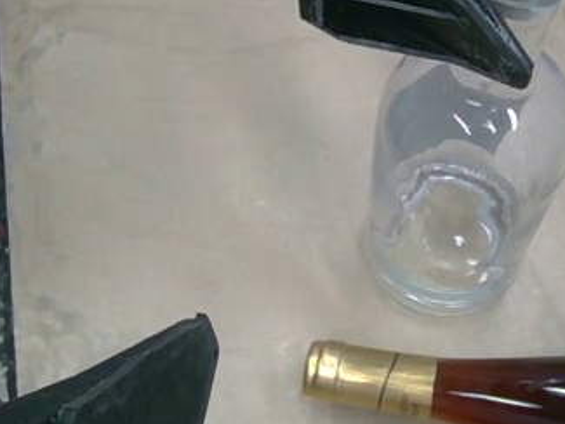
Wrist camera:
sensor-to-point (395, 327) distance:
0.425 m
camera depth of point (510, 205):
0.324 m
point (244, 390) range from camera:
0.415 m
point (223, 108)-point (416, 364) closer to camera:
point (416, 364)
